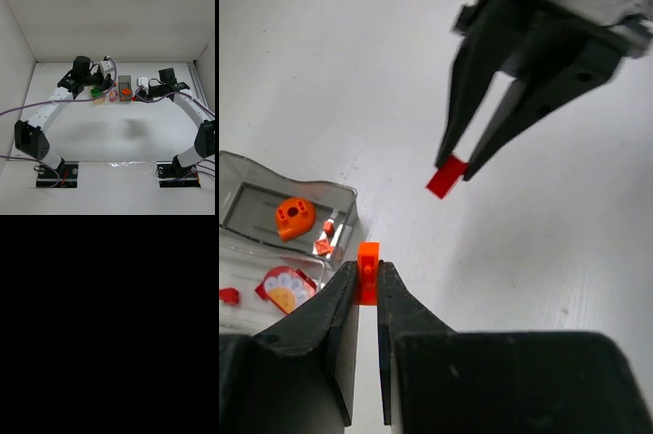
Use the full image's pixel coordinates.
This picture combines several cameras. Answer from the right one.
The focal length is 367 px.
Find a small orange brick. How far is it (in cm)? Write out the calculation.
Pixel: (368, 267)
Opposite edges: (365, 305), (369, 243)
Size in pixels = √((369 − 365)² + (305 − 243)²) = 62 px
Physical size ≈ 2.4 cm
Distance from the camera = focal length × physical size ÷ size in pixels = 367 × 2.4 ÷ 62 = 14.2 cm
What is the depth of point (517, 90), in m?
0.20
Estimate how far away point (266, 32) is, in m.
0.53
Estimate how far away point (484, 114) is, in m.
0.48
